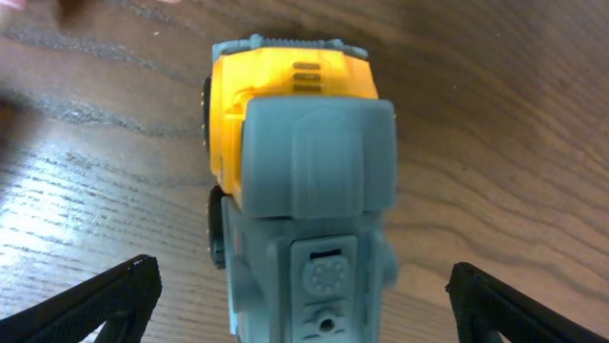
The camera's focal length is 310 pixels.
<question>What is the depth value of the point at (162, 205)?</question>
<answer>about 13.3 cm</answer>
<question>Tell me: the point at (49, 77) or the point at (418, 21), which is nearer the camera?</question>
<answer>the point at (49, 77)</answer>
<question>Quick sanity check: the point at (52, 232) more than 8.2 cm out from the camera? Return a boolean.</question>
<answer>true</answer>
<question>From this vantage point, how far off is the point at (291, 101)?</question>
<answer>about 7.2 cm</answer>
